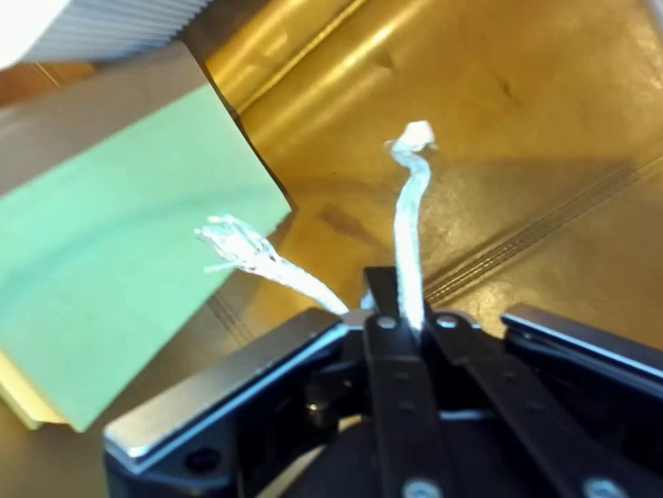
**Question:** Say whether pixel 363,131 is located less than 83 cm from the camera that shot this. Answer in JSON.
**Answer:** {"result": true}

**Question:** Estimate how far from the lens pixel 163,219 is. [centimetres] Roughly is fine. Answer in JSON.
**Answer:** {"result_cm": 30}

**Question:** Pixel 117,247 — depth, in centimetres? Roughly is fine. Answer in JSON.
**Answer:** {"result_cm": 27}

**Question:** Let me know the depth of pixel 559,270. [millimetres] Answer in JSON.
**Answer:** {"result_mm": 411}

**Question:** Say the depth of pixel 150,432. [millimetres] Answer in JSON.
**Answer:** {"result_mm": 88}

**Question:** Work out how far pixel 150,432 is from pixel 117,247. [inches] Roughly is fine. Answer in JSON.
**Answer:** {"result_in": 8}

